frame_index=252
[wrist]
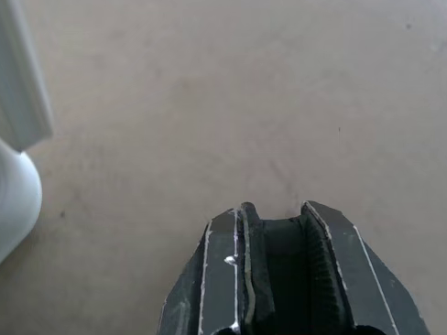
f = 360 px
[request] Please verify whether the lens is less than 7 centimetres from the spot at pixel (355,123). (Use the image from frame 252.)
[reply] No.
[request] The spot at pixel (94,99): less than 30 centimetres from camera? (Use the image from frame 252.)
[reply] Yes.
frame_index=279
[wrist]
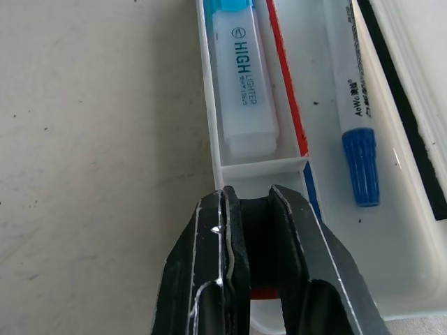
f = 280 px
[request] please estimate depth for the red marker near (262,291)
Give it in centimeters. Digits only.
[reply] 8.1
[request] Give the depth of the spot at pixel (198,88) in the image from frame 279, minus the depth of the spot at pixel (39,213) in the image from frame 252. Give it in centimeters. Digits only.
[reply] 3.5
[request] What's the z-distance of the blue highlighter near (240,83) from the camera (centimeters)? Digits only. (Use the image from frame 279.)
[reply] 12.4
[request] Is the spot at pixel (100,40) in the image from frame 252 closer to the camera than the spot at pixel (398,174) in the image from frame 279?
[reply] No.
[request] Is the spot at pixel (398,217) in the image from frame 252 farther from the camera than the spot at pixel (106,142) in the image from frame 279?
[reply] No.
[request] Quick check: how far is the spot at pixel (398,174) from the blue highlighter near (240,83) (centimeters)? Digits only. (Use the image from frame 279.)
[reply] 7.8
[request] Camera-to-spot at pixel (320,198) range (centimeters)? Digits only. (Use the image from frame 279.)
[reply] 11.6
